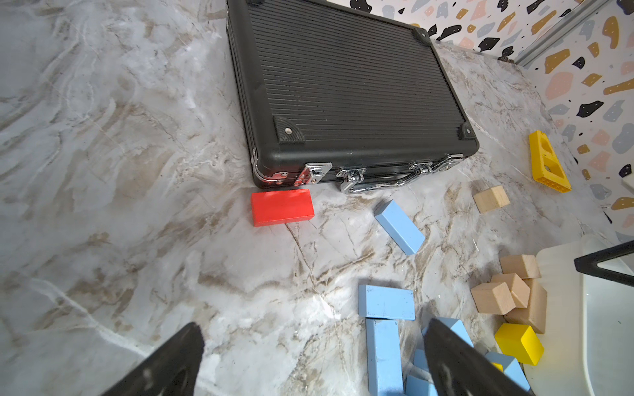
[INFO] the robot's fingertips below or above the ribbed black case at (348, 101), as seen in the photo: below
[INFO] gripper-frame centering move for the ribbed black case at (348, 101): 1.4 inches to the right, 2.9 inches up
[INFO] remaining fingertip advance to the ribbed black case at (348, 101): 7.5 inches
